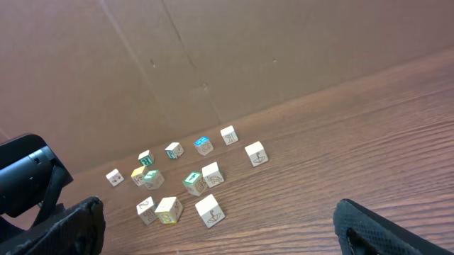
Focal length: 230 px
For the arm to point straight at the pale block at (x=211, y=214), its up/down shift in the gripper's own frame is 7 inches down.
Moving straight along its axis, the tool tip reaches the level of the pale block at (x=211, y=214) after 7 inches.
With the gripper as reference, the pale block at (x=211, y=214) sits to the left.
